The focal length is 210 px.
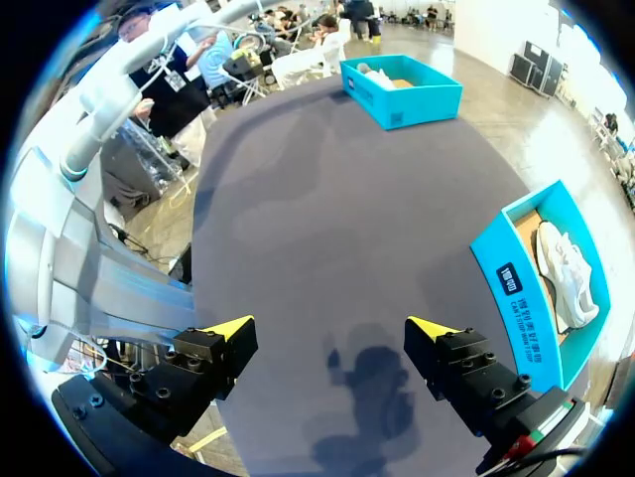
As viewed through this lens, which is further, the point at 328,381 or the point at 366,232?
the point at 366,232

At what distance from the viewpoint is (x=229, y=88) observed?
238.0 cm

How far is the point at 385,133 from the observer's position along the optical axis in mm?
546

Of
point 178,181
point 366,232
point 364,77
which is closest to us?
point 366,232

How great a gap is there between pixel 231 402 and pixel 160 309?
0.49 m

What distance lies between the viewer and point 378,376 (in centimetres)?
31.2

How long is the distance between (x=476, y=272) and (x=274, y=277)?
16.69 inches

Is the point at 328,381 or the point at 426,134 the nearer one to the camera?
the point at 328,381

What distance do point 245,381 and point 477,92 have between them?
3.76m

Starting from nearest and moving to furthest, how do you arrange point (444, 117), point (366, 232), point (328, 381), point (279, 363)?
1. point (328, 381)
2. point (279, 363)
3. point (366, 232)
4. point (444, 117)

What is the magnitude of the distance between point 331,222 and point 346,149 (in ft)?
0.77

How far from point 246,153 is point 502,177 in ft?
2.65

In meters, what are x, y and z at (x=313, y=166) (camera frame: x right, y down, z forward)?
(-0.049, -0.208, 0.532)

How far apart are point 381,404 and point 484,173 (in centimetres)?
61.0

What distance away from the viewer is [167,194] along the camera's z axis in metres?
1.90

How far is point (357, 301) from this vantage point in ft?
1.23

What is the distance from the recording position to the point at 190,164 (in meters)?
2.01

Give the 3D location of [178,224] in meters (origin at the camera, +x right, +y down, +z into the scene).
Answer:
(-1.495, -0.198, 1.637)

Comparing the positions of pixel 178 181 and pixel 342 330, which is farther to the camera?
pixel 178 181

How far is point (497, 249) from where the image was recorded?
0.938 ft

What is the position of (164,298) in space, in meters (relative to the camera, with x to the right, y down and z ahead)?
(-0.622, 0.202, 0.575)

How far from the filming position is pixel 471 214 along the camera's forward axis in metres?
0.40

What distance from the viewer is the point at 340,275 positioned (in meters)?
0.40
